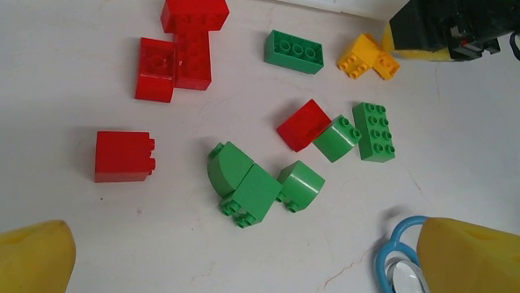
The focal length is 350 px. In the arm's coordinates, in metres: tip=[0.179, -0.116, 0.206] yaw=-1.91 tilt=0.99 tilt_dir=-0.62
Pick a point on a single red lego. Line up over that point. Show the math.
Single red lego: pixel (122, 156)
Going straight down, the gripper lands at: (141, 270)
Offset right in the picture ≈ -0.028 m
Offset up in the picture ≈ 0.075 m
Picture right, in the arm's axes = (cos(yaw), sin(yaw)) = (cos(-1.91), sin(-1.91)) = (-0.333, -0.943)
Picture up, in the arm's axes = (-sin(yaw), cos(yaw)) = (0.943, -0.333)
Move = offset right * picture right + offset up * picture up = -0.028 * (-0.333, -0.943) + 0.075 * (0.943, -0.333) = (0.080, 0.001) m
Target = tip + move = (0.179, -0.116) + (0.080, 0.001) = (0.259, -0.115) m
Length of the move = sqrt(0.080^2 + 0.001^2) = 0.080 m
Lined up before the move (within 0.02 m)? 0.080 >= 0.02, so no
